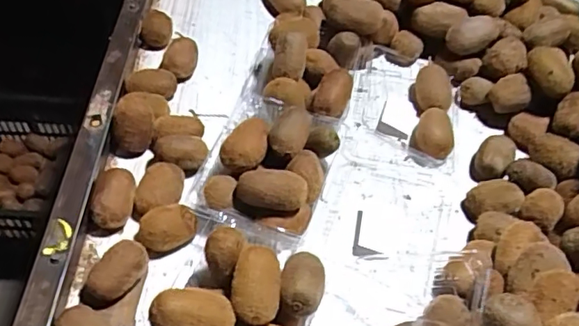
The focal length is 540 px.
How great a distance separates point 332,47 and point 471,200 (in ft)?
0.834

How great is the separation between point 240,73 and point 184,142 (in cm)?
17.3

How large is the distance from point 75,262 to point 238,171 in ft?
0.573

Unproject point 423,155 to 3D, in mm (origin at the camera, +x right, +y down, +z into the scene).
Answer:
(158, -9, 639)

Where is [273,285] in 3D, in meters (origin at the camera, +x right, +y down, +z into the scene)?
(-0.013, 0.100, 0.443)

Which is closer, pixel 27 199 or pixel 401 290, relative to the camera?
pixel 401 290

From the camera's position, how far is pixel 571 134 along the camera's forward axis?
65.1 cm

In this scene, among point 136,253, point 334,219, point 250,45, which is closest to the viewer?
point 136,253

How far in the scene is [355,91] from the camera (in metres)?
0.701

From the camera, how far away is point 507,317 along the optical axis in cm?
34.9

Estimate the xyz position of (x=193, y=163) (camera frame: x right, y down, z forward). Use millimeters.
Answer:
(-101, 0, 571)

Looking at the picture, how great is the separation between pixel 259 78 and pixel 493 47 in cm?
33.7

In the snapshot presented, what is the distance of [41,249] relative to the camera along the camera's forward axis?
19.01 inches

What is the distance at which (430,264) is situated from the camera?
0.548 metres

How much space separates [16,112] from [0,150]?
0.335 feet

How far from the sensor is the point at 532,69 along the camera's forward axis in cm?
68.2

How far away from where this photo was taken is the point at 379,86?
28.81 inches

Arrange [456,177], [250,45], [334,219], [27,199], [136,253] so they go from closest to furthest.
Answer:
1. [136,253]
2. [334,219]
3. [456,177]
4. [250,45]
5. [27,199]

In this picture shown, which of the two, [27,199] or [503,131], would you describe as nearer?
[503,131]

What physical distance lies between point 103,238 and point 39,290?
8.1 cm

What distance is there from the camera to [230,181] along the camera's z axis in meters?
0.523

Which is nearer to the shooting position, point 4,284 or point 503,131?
point 503,131

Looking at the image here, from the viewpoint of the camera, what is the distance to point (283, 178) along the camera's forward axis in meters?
0.507
